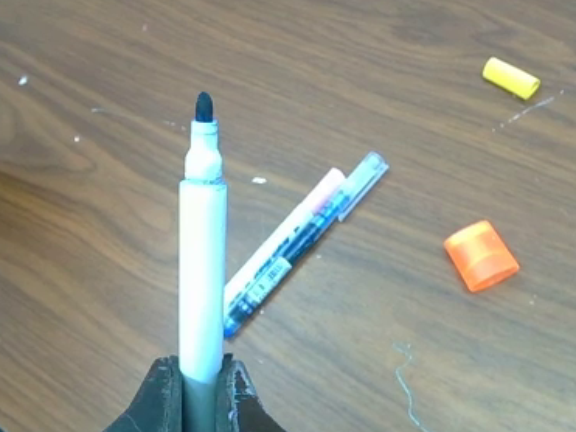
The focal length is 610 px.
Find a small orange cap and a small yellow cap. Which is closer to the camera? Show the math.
Small orange cap: pixel (478, 252), depth ≈ 32.0 cm
Small yellow cap: pixel (502, 73), depth ≈ 35.3 cm
Depths: 32.0 < 35.3
Closer: small orange cap
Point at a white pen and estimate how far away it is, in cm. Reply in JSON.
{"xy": [202, 188], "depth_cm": 11.5}
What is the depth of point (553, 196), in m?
0.331
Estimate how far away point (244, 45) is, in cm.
43.2
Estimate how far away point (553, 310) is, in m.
0.313
